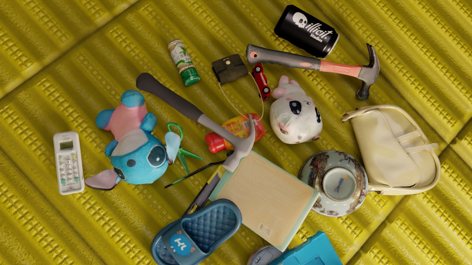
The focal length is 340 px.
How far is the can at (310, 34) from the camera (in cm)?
83.6
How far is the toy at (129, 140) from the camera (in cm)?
71.4
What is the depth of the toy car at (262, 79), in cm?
81.6
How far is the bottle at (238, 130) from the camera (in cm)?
77.6
